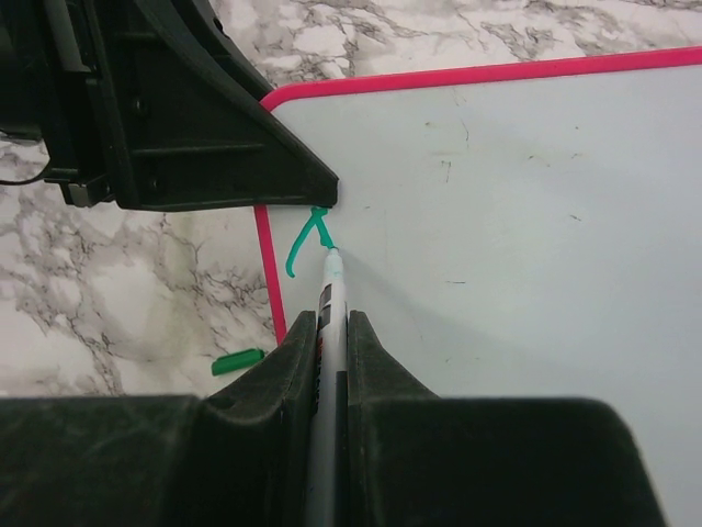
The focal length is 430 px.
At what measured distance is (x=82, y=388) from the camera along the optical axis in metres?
0.363

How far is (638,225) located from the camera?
0.172 metres

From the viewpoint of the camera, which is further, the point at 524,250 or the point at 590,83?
the point at 524,250

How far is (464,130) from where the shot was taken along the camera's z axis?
16.7cm

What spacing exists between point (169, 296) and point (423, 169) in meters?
0.284

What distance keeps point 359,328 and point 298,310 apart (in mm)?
85

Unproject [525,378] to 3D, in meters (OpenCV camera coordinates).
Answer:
(0.085, 0.055, 0.212)

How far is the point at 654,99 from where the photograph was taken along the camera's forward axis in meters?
0.155

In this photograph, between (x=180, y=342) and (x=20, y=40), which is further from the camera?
(x=180, y=342)

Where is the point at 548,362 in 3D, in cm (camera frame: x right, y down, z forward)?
(9.4, 4.7, 20.7)

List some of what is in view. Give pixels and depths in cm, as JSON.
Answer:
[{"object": "white marker", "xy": [331, 288], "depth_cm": 15.4}, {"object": "short green stroke", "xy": [305, 235], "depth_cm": 19.2}, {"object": "board", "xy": [527, 220], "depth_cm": 17.5}]

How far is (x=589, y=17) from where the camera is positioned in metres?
0.392

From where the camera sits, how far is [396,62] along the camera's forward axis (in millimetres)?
414

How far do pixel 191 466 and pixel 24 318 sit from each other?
1.523 ft

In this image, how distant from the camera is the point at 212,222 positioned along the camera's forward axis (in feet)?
1.284

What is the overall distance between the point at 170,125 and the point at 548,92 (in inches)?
5.65

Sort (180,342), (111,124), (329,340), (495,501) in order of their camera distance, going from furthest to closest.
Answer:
(180,342) → (111,124) → (329,340) → (495,501)

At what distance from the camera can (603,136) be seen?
0.162m
